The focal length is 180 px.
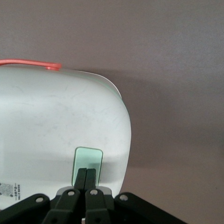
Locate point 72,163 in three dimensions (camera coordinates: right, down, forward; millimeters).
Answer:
(-37, 48, 165)

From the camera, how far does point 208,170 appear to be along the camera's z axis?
37.0cm

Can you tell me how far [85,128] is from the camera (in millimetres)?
158

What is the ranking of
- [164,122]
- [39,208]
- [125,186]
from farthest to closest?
[125,186]
[164,122]
[39,208]

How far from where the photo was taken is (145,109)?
0.34 meters

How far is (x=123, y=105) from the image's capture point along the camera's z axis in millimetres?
177

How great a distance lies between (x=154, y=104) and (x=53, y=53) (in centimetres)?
20.8

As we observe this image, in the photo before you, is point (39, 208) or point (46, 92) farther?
point (46, 92)

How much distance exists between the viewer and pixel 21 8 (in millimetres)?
301

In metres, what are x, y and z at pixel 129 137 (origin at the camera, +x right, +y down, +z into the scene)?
(0.017, 0.025, 0.179)

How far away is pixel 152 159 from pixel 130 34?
24.1 cm

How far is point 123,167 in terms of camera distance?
0.18m

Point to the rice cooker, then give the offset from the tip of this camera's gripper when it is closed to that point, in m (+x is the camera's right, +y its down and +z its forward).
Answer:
[42, 135], offset (-0.043, -0.032, 0.003)

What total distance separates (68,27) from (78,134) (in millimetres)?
228

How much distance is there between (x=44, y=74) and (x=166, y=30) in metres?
0.24

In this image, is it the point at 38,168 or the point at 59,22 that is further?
the point at 59,22

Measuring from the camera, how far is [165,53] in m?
0.32

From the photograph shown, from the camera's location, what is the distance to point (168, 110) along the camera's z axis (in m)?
0.34
